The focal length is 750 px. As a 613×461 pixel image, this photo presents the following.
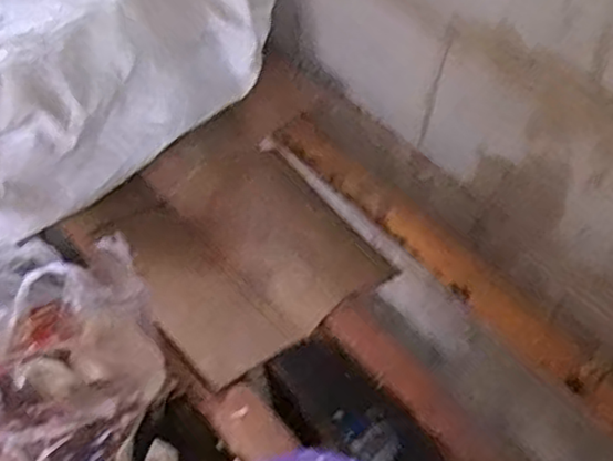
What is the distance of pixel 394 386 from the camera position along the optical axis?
769 millimetres

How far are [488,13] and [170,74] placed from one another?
36.4 cm

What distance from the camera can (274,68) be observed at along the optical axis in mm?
1064

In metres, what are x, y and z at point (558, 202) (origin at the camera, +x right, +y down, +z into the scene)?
(0.275, -0.035, 0.894)

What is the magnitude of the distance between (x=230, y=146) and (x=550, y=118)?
0.374 meters

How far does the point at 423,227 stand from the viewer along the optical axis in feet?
3.093

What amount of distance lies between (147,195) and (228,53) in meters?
0.209

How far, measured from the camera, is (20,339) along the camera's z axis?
63.4 cm

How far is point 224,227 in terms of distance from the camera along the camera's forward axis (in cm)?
88.6

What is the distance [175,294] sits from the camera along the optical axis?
804 millimetres

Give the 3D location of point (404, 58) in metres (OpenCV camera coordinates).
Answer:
(0.120, -0.220, 0.971)

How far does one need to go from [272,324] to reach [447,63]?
0.372m

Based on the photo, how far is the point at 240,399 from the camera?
0.735 meters

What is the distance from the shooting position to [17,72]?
2.538 feet

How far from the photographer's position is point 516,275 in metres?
0.993

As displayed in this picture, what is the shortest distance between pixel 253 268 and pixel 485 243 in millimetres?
318

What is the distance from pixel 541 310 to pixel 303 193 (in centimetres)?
31.8

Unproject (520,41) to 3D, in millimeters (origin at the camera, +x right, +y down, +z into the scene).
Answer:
(222, -202, 829)
